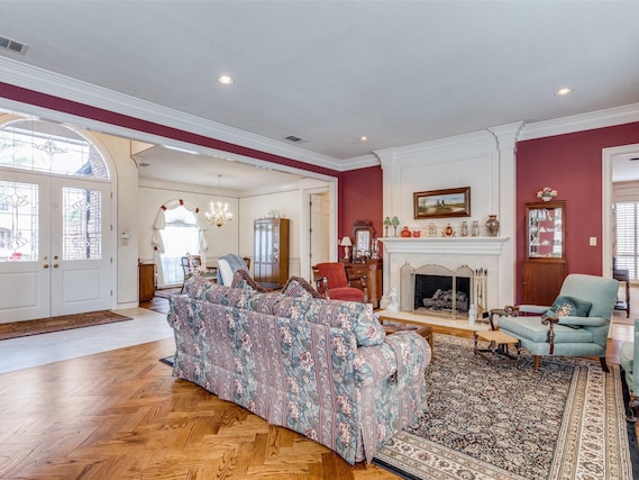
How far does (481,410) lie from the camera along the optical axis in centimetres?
261

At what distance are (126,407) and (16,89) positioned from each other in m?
3.14

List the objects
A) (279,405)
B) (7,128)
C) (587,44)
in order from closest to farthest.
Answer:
(279,405), (587,44), (7,128)

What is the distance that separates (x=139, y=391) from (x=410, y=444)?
228 centimetres

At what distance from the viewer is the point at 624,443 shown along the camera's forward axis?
2.16 m

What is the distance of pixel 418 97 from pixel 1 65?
4.10 metres

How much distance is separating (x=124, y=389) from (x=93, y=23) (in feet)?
9.73

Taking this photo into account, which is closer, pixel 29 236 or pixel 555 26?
pixel 555 26

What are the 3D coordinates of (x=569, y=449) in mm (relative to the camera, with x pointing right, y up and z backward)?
(1545, -1287, -2119)

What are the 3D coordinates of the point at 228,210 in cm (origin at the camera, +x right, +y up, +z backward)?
(-274, 88, -1080)

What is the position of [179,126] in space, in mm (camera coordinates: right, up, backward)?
(-1837, 1490, -4719)

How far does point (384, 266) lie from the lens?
6.56 metres

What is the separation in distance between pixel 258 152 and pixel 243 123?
759 mm

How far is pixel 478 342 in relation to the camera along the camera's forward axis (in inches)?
172

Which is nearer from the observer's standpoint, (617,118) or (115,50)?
(115,50)

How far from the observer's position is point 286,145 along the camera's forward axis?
6.05 m

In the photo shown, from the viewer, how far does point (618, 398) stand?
2771 mm

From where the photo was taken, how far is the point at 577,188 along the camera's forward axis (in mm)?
4670

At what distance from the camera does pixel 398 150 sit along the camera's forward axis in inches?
247

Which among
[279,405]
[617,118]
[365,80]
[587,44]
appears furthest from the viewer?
[617,118]

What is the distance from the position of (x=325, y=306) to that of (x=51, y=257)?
229 inches

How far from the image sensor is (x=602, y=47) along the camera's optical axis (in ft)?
9.58

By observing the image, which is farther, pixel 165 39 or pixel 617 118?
pixel 617 118
